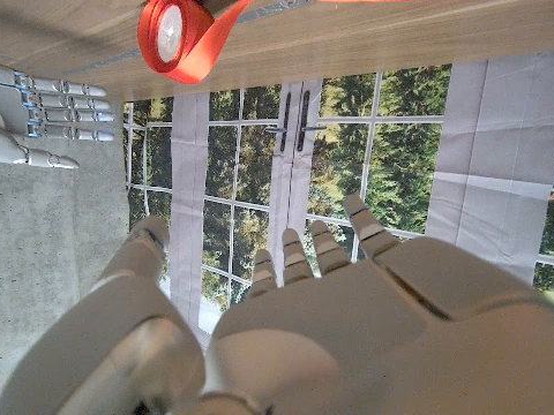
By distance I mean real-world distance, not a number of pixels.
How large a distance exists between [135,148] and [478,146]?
97.2 cm

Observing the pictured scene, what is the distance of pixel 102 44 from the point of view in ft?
1.471

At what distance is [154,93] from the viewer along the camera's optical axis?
777 millimetres

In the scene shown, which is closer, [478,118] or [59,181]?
[478,118]

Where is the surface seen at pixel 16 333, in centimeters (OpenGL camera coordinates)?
(-85.6, -38.2, -77.5)

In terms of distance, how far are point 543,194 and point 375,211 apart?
238mm

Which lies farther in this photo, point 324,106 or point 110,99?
point 110,99

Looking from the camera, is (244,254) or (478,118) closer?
(478,118)

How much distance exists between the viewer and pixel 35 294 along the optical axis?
0.805 metres

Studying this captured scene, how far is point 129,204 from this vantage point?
0.945 metres

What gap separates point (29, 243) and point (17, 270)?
0.268 ft

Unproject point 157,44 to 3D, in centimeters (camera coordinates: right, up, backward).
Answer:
(-15.4, 19.2, -32.3)

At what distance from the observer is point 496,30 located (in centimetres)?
36.2

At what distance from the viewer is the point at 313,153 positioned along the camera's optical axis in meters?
0.588

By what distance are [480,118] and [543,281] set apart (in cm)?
25.6

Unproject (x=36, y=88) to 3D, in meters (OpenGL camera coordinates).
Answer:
(-0.353, 0.161, -0.356)

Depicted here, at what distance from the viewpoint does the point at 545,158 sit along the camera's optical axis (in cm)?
42.4

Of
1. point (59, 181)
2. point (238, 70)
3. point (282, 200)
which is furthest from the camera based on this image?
point (59, 181)

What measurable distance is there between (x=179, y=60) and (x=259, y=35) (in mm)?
160

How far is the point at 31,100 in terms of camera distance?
35.6 centimetres

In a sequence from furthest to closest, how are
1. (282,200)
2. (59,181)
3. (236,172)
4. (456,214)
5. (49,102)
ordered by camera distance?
(59,181) > (236,172) > (282,200) > (456,214) > (49,102)

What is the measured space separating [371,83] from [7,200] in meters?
1.040

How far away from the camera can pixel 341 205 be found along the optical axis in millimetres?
565
